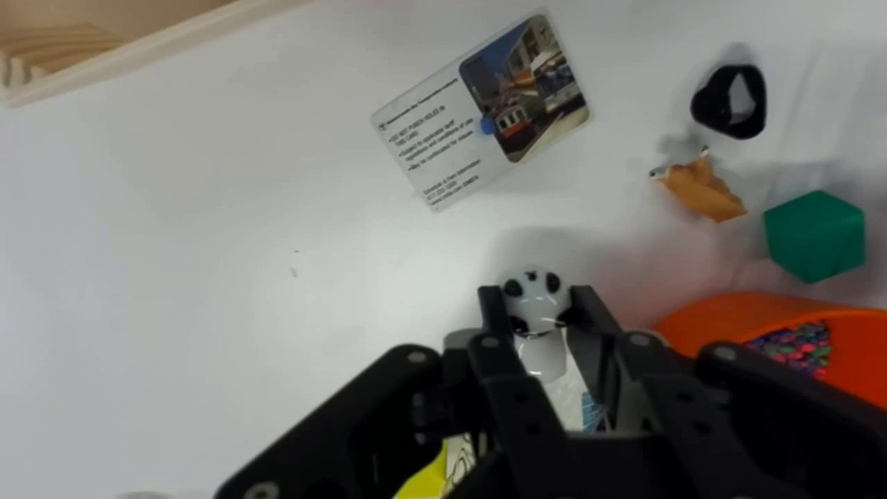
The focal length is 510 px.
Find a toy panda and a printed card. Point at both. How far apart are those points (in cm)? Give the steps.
Toy panda: at (536, 305), depth ≈ 15.9 cm
Printed card: at (485, 111), depth ≈ 22.1 cm
Gap across the image ≈ 7.9 cm
Depth gap = 22.1 - 15.9 = 6.2 cm
Total distance = √(gap across the image² + depth gap²) = √(7.9² + 6.2²) = 10.0 cm
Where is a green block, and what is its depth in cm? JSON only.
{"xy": [816, 236], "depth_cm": 23.1}
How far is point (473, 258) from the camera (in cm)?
25.6
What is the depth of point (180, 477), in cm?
31.6
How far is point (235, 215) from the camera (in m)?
0.24
